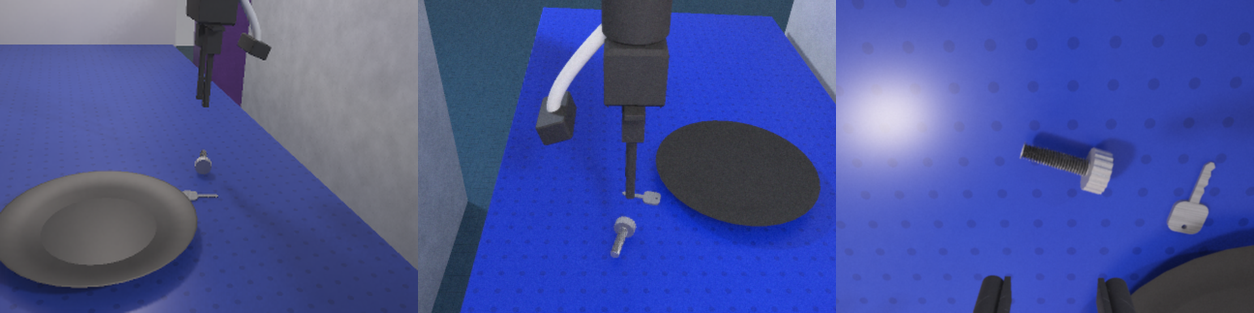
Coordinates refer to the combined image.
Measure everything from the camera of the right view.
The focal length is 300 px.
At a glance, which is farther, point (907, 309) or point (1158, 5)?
point (907, 309)

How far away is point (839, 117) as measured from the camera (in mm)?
202

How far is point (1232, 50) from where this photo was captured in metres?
0.182

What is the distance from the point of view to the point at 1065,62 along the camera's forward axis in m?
0.187

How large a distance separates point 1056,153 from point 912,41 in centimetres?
11.3

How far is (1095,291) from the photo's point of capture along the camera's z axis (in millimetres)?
249

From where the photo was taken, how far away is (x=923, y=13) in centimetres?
17.9

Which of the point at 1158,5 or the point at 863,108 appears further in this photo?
the point at 863,108

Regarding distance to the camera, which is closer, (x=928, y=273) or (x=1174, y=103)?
(x=1174, y=103)

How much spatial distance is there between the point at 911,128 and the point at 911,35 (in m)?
0.060

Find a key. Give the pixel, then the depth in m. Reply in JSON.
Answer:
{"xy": [1191, 207], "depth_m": 0.216}

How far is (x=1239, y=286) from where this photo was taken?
238mm

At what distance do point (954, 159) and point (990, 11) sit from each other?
0.329 ft

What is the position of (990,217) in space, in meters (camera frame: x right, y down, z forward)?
(-0.041, 0.047, 0.227)

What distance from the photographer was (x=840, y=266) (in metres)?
0.247

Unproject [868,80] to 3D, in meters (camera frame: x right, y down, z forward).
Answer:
(-0.115, -0.050, 0.193)

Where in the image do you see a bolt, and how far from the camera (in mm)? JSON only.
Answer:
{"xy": [1089, 168], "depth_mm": 190}

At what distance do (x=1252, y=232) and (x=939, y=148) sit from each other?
241 mm

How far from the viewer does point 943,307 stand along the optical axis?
0.260 metres
